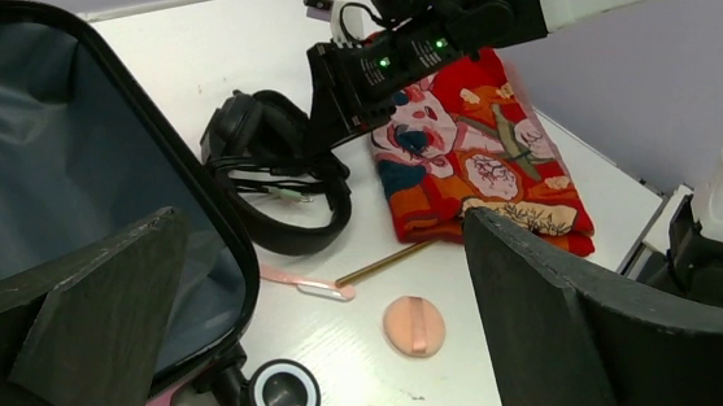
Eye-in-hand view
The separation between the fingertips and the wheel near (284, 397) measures two hundred seventy millimetres.
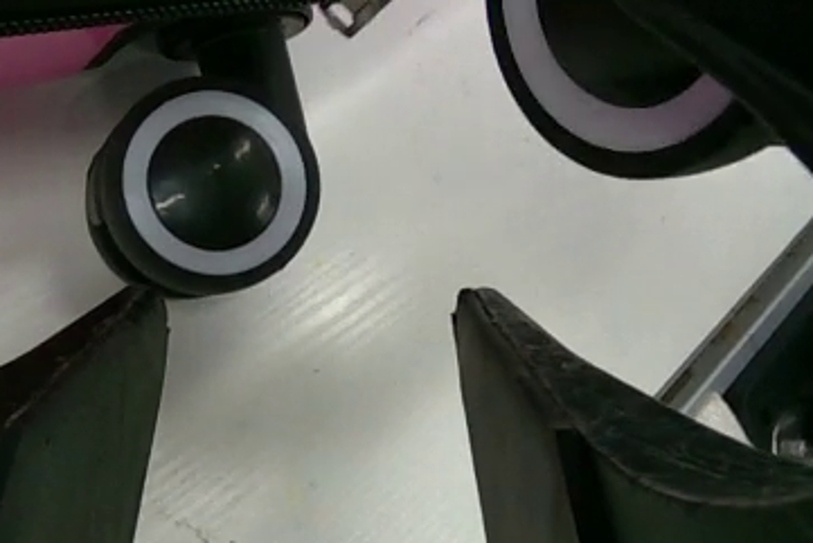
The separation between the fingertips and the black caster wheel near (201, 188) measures eighty-five millimetres.
